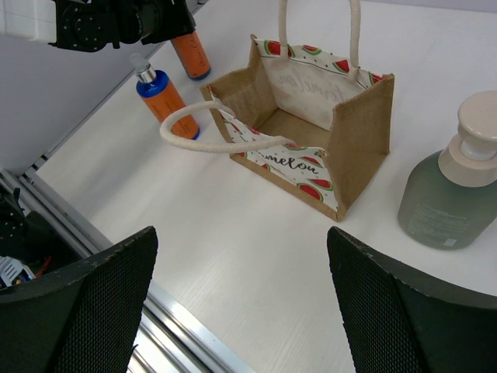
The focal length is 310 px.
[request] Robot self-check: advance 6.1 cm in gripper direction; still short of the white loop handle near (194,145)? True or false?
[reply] True
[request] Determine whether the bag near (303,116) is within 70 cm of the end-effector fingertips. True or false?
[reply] True
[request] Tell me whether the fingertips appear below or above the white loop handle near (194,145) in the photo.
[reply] Below
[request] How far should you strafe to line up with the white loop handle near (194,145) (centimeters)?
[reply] 4.5 cm left
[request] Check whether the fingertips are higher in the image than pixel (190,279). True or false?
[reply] True
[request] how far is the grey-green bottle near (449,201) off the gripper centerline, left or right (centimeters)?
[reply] 19.2 cm right
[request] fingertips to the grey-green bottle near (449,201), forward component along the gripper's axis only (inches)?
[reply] 3.6 in
